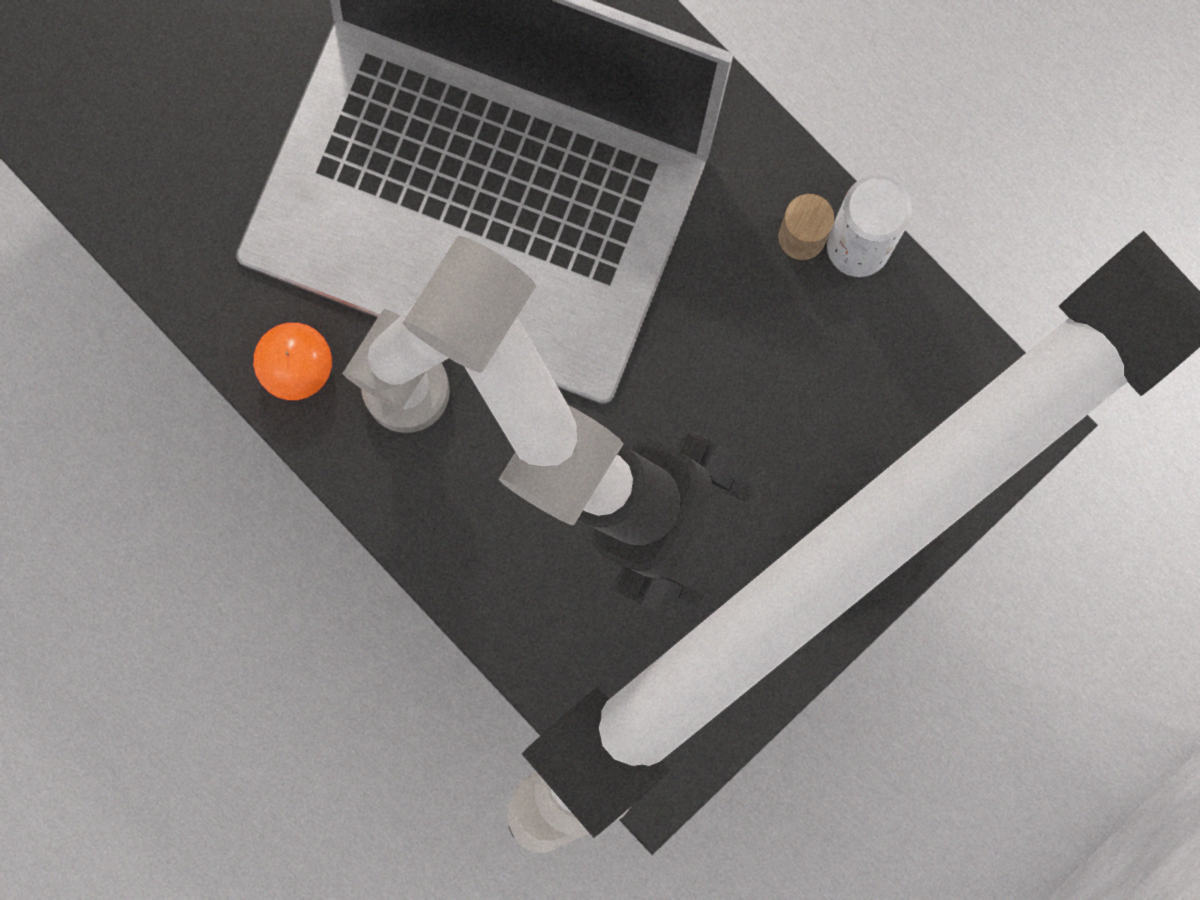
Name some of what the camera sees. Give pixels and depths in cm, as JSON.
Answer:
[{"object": "cylinder", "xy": [806, 226], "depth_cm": 183.2}, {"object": "laptop", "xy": [495, 163], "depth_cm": 189.1}]

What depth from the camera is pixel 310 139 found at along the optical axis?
1895 millimetres

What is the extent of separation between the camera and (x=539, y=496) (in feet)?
4.446

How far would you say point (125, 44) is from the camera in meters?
1.918

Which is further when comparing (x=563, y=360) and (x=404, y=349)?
(x=563, y=360)

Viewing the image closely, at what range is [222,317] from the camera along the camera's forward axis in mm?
1885

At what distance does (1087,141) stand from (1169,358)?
4.341 ft

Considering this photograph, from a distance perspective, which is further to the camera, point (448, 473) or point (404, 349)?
point (448, 473)

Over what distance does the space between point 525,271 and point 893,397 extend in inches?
12.66

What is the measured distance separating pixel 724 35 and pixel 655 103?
77.5 cm

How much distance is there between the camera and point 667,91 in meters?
1.787

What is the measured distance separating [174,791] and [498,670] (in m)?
0.728

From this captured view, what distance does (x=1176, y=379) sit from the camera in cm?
250.9

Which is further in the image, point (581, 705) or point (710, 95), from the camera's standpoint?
point (710, 95)

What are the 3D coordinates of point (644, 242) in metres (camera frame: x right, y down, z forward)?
(0.037, -0.172, 1.883)

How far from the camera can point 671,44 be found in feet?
5.594

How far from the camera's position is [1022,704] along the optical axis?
8.060ft

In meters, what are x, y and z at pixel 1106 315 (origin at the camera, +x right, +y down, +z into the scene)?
(0.287, -0.076, 1.287)
